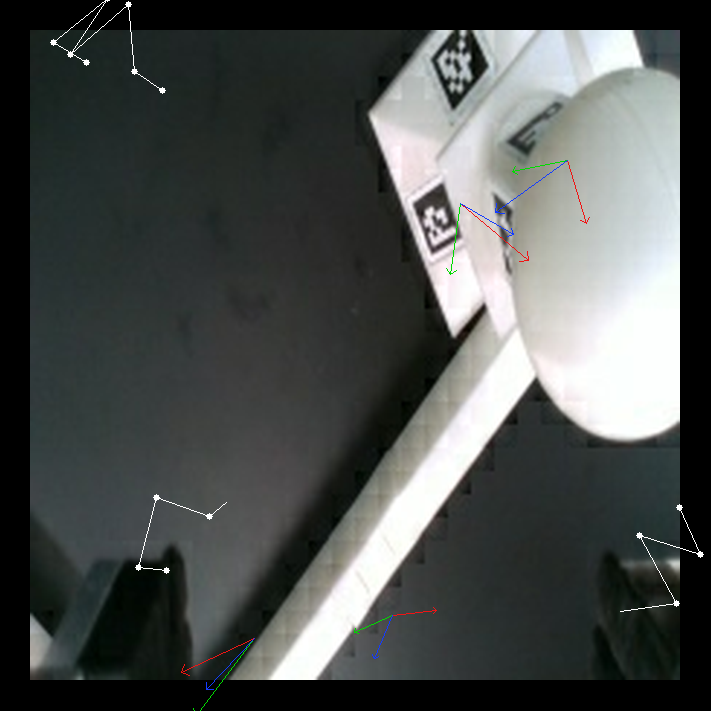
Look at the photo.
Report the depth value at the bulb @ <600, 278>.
Roughly 12 centimeters.

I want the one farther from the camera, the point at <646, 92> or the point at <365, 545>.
The point at <365, 545>.

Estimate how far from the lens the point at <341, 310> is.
Roughly 26 centimeters.

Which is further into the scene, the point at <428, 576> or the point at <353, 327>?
The point at <428, 576>.

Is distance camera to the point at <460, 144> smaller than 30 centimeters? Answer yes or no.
Yes.

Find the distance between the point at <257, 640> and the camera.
Roughly 30 centimeters.

